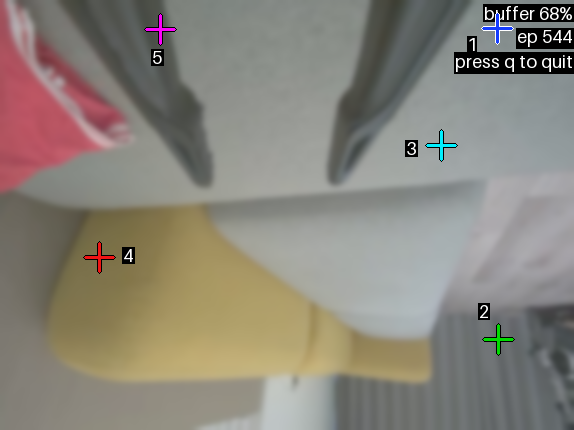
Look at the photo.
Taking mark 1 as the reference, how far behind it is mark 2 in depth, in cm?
About 285.1 cm.
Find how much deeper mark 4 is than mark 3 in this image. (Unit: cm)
About 33.4 cm.
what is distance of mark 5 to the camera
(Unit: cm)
About 6.1 cm.
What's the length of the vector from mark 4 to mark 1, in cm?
About 74.3 cm.
